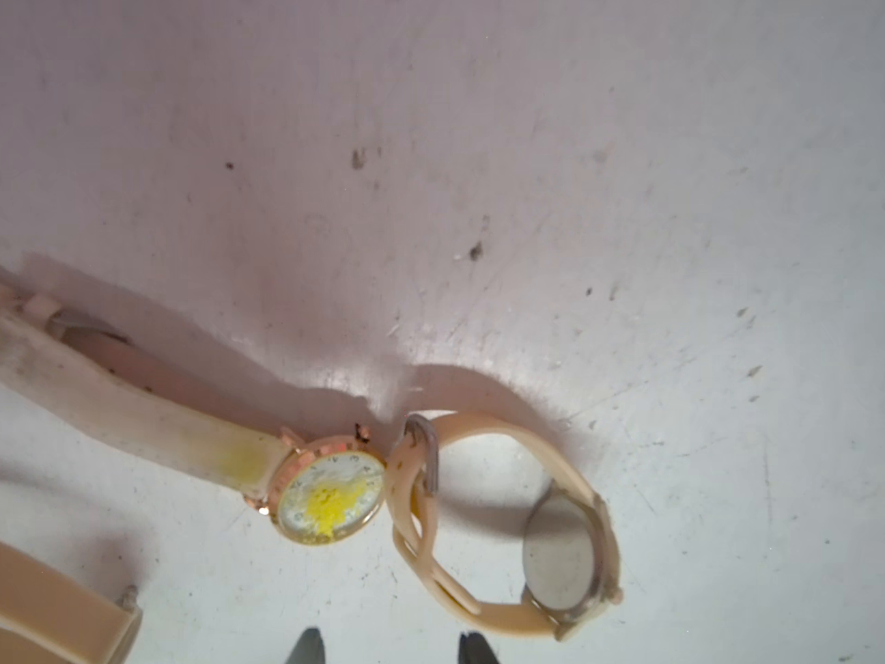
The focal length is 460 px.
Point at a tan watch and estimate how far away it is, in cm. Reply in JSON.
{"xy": [54, 354], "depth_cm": 8.7}
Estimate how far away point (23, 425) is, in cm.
10.9
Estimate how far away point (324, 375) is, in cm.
11.3
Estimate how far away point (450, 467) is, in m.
0.132
